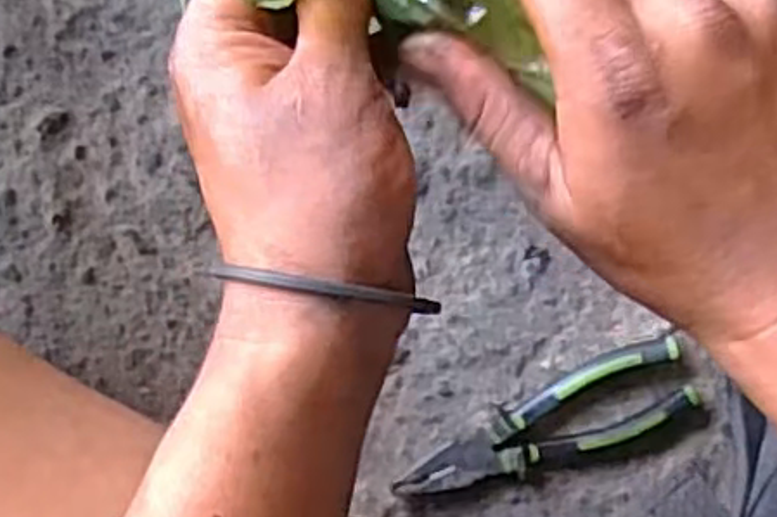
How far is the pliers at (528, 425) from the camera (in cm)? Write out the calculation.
Edges: (396, 495), (683, 342)
Real size across the line of sight ≈ 19.9 cm
Size in the image = √((683 − 396)² + (495 − 342)²) = 325 px
Focal length ≈ 1080 px
Distance = focal length × real size ÷ size in the image = 1080 × 19.9 ÷ 325 = 66.1 cm
